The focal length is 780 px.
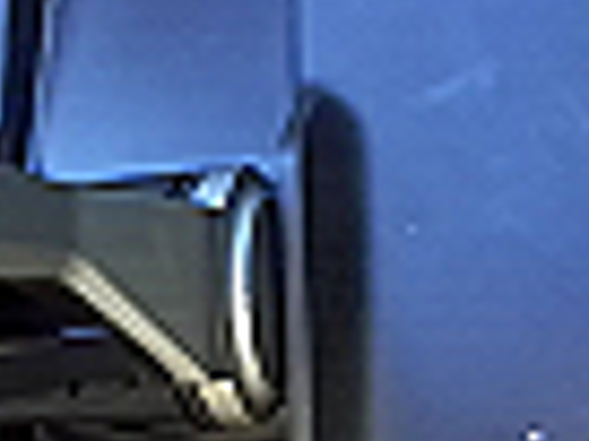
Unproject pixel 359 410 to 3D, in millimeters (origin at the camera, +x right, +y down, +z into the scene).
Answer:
(32, 95, 382)

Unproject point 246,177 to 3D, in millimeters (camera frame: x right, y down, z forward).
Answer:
(-22, -19, 363)

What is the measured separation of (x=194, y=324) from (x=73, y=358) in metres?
0.056

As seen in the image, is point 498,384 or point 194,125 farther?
point 194,125

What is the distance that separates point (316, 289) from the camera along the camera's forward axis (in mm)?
400

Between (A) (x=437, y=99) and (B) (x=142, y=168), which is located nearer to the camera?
(A) (x=437, y=99)

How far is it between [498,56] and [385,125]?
2.61 inches

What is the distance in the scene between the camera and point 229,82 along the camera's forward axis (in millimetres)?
484

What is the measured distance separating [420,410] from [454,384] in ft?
0.069

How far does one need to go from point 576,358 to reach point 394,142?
14.1cm

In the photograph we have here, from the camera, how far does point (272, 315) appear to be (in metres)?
0.357

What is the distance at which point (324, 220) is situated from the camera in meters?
0.408

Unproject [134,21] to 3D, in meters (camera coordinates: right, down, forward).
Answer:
(-0.105, -0.129, 0.523)

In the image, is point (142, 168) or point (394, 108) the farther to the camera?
point (142, 168)

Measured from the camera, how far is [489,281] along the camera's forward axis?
0.383 metres

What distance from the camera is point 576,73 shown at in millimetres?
399

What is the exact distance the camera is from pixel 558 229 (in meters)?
0.382

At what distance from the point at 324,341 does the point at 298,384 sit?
3.5 cm

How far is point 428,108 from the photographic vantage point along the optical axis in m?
0.411

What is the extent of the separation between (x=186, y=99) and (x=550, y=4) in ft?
0.709

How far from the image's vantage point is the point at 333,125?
422 mm
